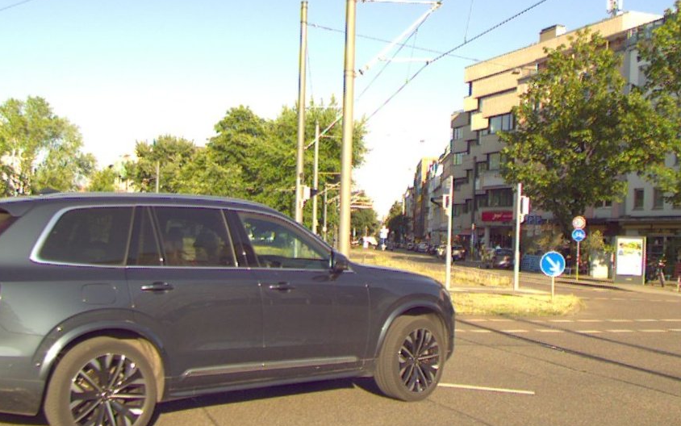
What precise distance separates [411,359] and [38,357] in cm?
340

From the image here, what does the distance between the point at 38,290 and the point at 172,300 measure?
963 millimetres

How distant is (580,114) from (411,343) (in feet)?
147

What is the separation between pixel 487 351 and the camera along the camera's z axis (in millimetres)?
10513

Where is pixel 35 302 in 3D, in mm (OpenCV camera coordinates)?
(-1971, 558, 5014)

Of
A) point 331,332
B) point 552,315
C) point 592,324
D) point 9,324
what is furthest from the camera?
point 552,315

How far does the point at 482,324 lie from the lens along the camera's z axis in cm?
1420

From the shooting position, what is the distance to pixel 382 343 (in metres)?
7.03

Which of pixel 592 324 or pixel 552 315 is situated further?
pixel 552 315

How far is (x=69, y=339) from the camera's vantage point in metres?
5.25

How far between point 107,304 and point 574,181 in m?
46.0

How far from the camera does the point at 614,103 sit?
161ft

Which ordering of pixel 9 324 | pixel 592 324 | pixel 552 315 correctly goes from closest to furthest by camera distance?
1. pixel 9 324
2. pixel 592 324
3. pixel 552 315

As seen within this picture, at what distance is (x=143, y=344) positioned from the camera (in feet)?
18.5

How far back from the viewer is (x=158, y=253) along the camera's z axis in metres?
5.83

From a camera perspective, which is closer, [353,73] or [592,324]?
[592,324]

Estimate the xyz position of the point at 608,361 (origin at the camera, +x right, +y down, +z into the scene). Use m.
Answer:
(3.37, 1.81, 10.37)

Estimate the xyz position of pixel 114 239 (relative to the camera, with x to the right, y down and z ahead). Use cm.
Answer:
(-160, 18, 557)

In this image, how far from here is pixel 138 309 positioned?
544cm

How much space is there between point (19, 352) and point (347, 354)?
2718mm

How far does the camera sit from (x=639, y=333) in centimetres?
1368

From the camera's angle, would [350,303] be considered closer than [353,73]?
Yes

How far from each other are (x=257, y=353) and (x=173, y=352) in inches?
28.6
